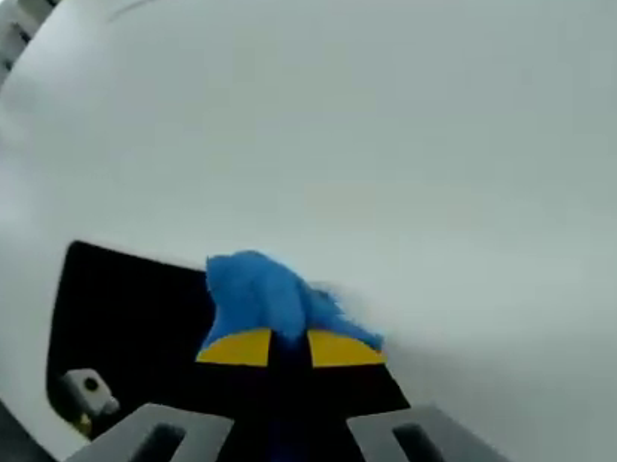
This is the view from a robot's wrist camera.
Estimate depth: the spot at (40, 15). 88.4 inches
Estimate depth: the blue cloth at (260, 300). 4.6 inches
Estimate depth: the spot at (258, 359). 3.6 inches
